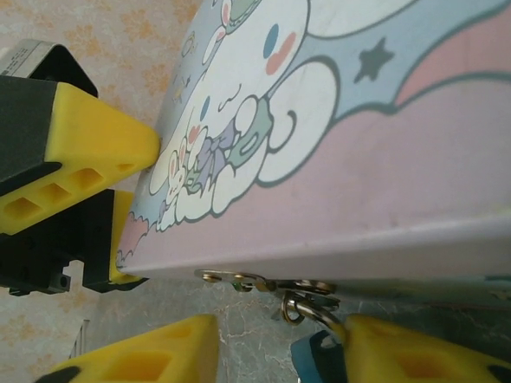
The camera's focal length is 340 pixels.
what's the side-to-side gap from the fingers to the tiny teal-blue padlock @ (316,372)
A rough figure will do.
About 10 millimeters right, I think.
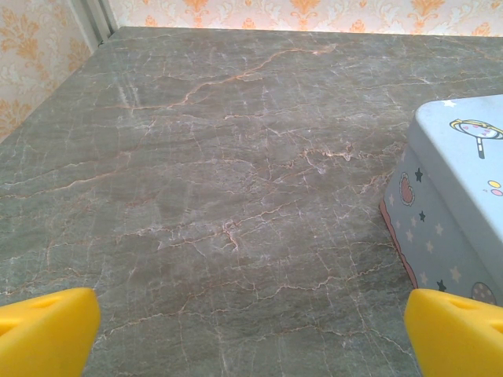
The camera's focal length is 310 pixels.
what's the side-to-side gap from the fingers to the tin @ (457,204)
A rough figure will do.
About 83 millimeters right, I think.
